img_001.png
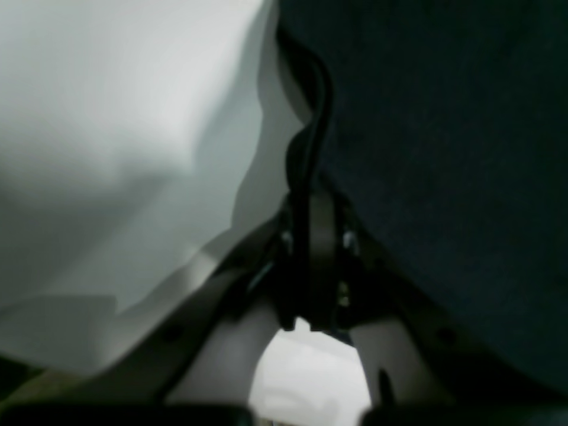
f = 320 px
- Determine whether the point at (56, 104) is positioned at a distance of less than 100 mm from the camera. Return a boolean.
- False
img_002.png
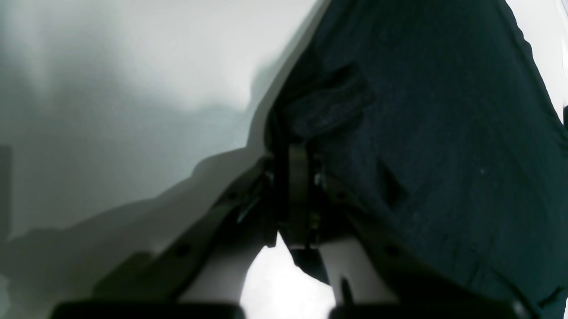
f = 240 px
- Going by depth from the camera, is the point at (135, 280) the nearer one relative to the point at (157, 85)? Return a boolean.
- True
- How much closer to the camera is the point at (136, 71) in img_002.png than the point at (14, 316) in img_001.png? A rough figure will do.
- 58 mm.
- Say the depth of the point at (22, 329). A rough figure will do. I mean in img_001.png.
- About 163 mm.
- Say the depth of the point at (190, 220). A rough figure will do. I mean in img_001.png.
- About 170 mm.
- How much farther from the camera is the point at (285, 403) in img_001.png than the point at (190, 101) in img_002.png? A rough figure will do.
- 47 mm.
